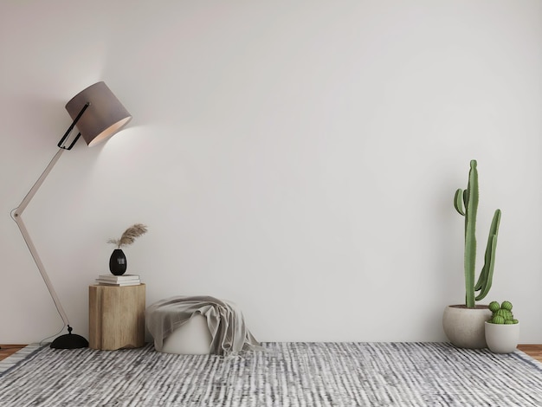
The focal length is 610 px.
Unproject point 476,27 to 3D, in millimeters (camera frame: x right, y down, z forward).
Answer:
(1487, -1274, 4426)

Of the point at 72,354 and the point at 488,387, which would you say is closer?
the point at 488,387

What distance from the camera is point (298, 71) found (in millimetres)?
4410

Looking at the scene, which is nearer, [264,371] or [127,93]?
[264,371]

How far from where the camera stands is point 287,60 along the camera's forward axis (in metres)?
4.41

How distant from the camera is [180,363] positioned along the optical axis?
365cm

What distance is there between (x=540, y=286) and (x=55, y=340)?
11.1 feet

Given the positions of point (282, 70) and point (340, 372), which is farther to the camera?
point (282, 70)

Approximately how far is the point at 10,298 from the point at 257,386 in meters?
2.16

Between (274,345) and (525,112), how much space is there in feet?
8.02

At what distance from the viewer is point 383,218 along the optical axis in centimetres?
436

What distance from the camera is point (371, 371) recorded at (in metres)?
3.45

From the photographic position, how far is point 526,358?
3.82m

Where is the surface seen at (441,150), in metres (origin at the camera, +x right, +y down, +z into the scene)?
(1.22, -0.38, 4.39)

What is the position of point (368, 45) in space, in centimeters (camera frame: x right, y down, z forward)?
(70, -114, 441)

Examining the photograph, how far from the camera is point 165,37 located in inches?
174

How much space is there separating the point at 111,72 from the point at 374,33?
1.92m

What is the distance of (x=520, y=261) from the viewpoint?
4359mm

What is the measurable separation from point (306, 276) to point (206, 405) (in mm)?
1665

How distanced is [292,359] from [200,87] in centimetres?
201

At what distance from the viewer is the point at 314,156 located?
14.4ft
